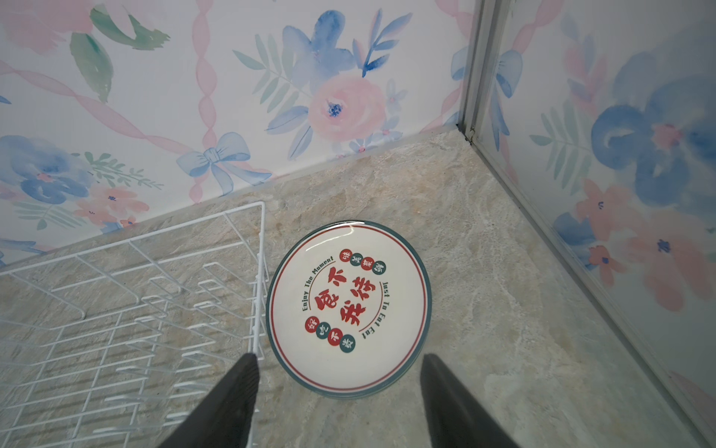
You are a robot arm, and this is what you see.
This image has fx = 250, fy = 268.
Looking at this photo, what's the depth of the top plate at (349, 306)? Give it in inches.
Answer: 12.1
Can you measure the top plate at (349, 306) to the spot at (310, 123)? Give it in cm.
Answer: 33.0
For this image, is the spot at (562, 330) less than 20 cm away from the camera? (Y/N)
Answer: N.
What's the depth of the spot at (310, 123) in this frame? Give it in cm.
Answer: 47.8
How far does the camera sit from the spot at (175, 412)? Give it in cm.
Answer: 31.7
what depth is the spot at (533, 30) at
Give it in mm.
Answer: 330
